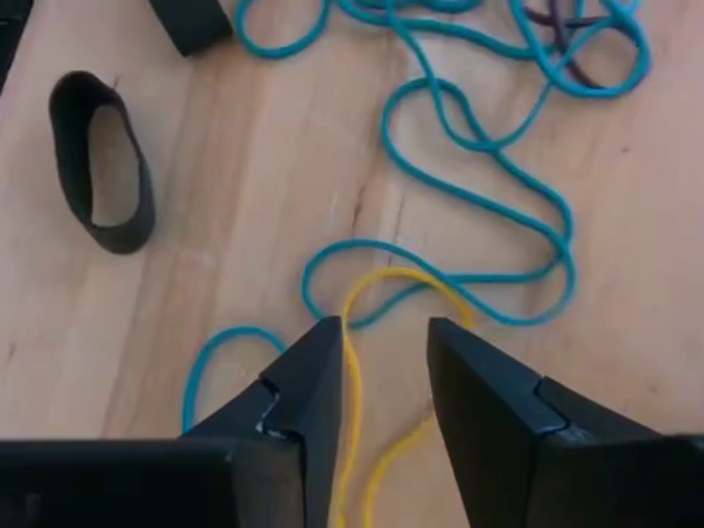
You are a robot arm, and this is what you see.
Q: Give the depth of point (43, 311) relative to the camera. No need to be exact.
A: 146 mm
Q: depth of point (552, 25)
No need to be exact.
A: 146 mm
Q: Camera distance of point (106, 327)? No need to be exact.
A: 142 mm
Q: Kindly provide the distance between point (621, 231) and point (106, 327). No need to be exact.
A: 151 mm
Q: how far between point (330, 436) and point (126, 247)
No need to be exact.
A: 95 mm
